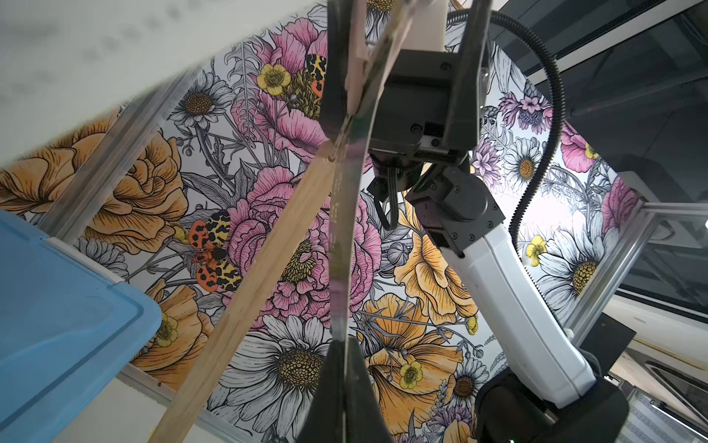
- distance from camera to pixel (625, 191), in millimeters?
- 649 mm
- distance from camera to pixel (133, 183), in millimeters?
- 483 mm
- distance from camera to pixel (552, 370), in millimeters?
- 251 mm
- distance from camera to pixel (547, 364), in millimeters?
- 252 mm
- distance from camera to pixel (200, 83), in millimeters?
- 490 mm
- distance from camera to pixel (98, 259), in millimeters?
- 479 mm
